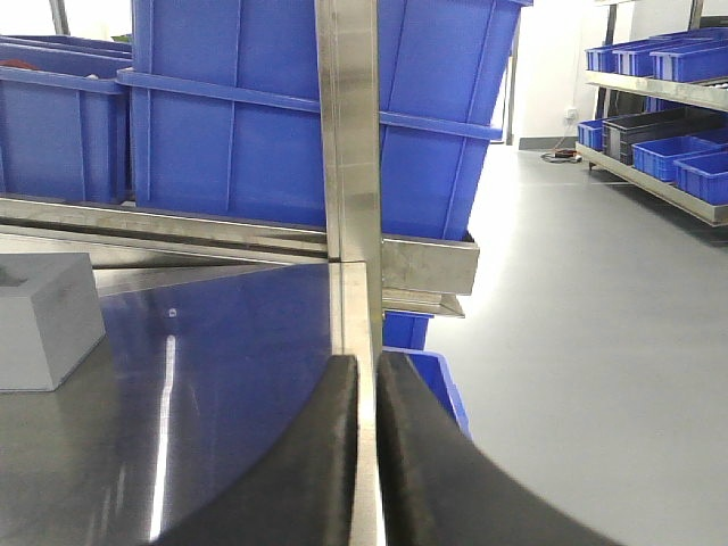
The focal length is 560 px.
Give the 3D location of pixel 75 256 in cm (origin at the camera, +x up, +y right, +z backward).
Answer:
(-0.1, -24.2, -47.5)

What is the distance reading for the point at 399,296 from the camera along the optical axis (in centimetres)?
76.6

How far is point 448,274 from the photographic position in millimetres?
739

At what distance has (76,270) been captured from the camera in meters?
0.47

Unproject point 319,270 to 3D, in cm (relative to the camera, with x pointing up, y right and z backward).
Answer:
(-1.8, -5.3, -65.1)

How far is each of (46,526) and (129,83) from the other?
1.688ft

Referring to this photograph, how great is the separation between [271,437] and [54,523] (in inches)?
5.11

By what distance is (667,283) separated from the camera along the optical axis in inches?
98.61

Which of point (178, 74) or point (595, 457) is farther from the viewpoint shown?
point (595, 457)

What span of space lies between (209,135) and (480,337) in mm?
1639

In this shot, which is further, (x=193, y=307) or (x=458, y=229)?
(x=458, y=229)

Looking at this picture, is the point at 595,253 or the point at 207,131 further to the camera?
the point at 595,253

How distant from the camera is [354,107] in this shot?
0.60 meters

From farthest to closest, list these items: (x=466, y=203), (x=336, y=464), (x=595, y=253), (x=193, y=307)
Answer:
(x=595, y=253)
(x=466, y=203)
(x=193, y=307)
(x=336, y=464)

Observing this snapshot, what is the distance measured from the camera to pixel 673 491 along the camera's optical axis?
1.38 meters

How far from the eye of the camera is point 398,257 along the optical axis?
73.2 cm

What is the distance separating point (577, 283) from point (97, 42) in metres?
2.13

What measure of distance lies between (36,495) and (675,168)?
3465mm

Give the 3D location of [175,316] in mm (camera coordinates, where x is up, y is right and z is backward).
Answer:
(-60, -183, -546)

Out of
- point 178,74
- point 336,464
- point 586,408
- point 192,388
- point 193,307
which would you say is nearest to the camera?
point 336,464

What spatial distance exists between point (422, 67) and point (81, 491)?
1.848 feet

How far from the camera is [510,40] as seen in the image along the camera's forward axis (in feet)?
2.23

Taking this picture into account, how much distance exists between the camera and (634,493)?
1385 mm
